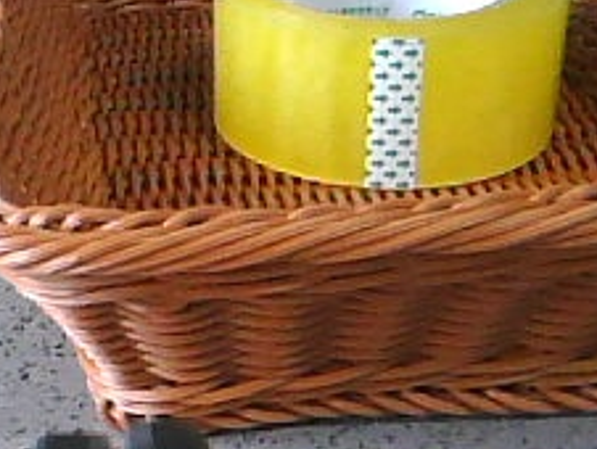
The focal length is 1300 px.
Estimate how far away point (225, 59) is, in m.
0.412
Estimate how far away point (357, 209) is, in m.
0.259
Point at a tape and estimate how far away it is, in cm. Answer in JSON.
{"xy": [384, 56], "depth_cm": 36.7}
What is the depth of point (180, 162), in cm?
41.9
